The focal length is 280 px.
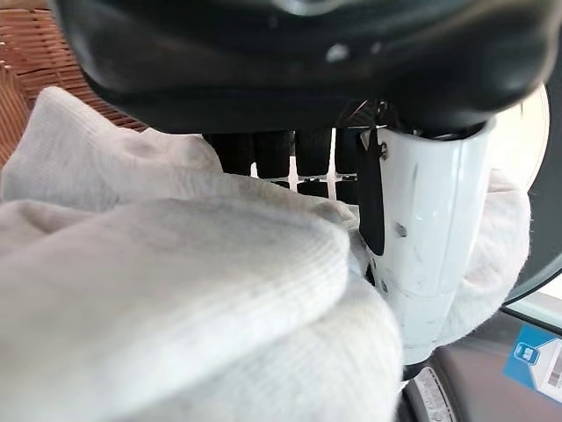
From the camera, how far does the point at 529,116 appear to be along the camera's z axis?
23.2 centimetres

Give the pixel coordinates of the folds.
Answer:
(176, 280)
